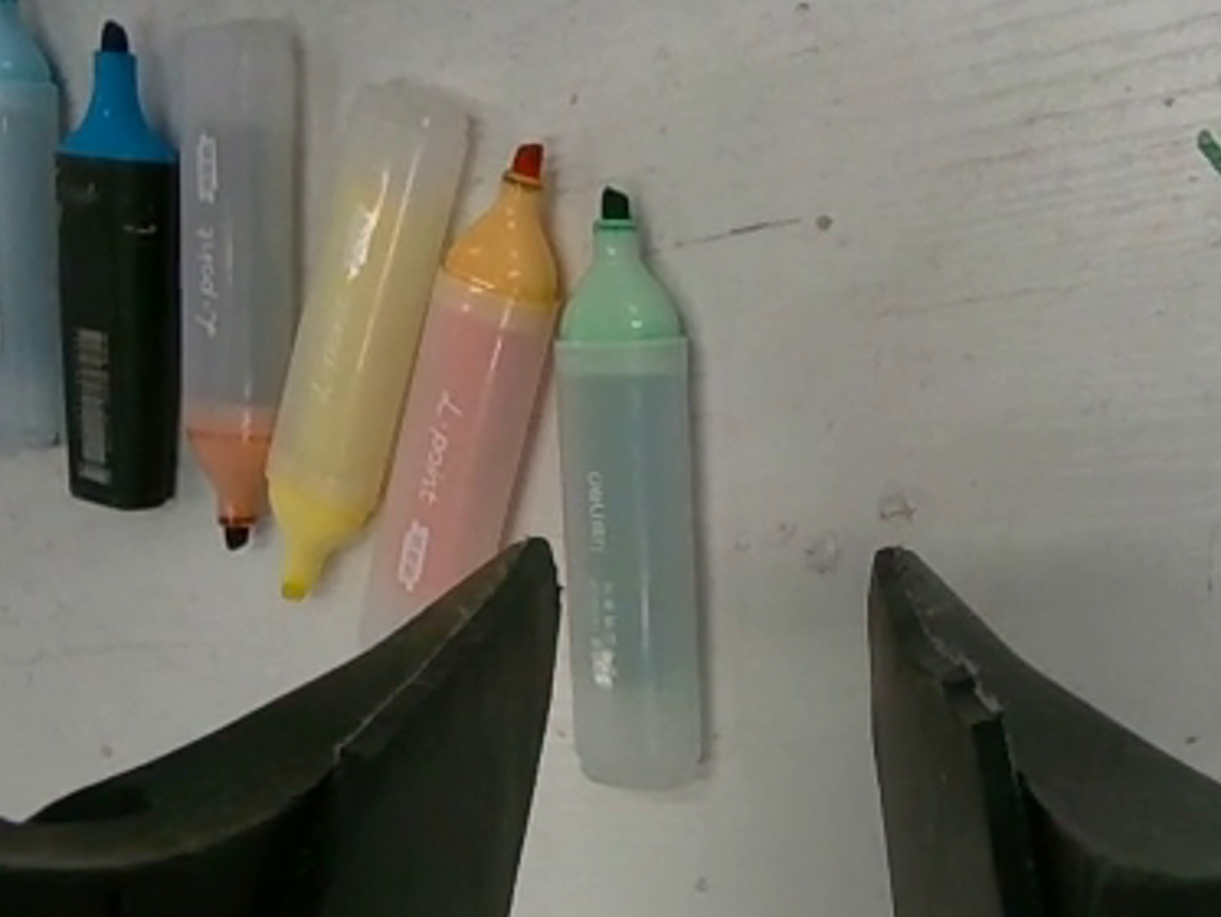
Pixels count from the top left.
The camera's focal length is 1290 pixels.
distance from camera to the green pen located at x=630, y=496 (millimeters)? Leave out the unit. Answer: 224
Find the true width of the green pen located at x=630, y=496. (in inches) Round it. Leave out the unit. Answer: 1
